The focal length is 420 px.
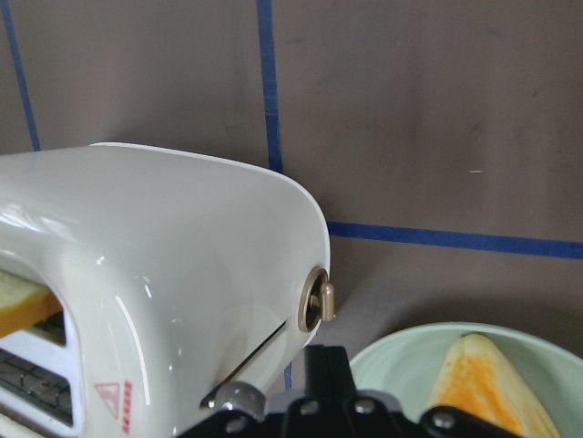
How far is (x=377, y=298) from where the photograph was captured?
28.6 centimetres

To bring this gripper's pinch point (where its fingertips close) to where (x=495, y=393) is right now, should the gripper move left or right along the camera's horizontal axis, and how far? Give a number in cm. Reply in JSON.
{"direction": "right", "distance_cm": 9.9}

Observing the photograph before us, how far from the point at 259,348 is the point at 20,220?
111mm

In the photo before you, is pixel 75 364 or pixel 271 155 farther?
pixel 271 155

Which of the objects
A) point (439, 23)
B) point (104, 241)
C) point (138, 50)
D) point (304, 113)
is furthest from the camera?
point (138, 50)

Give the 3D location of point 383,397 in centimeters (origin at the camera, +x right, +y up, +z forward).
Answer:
(5.0, -10.4, 24.2)

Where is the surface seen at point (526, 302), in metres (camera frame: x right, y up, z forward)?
(0.134, -0.051, 0.246)

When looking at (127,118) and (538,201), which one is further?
(127,118)

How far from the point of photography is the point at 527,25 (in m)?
0.21

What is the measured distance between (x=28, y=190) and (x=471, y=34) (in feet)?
0.74

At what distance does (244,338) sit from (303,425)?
0.244ft

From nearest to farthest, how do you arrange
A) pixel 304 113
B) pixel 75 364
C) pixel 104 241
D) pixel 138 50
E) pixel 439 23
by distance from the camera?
1. pixel 104 241
2. pixel 75 364
3. pixel 439 23
4. pixel 304 113
5. pixel 138 50

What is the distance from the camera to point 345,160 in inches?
10.48

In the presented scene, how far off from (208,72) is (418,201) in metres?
0.17

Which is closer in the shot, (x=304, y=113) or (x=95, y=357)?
(x=95, y=357)

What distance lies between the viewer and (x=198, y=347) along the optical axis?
0.498 ft

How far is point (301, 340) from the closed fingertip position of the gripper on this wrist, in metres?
0.08

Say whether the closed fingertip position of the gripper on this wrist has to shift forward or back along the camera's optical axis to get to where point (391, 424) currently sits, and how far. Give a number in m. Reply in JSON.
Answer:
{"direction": "back", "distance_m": 0.054}

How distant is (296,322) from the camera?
224 millimetres

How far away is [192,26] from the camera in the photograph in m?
0.28

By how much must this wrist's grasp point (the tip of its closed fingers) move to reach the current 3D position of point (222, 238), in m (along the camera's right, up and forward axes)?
(-0.043, 0.050, 0.023)

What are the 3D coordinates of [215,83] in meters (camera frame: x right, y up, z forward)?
(-0.056, 0.091, 0.288)

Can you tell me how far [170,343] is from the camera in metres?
0.14

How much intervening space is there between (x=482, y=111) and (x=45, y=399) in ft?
0.87

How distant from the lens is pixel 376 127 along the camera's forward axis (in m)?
0.25

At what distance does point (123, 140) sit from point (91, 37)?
7.9cm

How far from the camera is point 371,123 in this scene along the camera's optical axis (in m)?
0.25
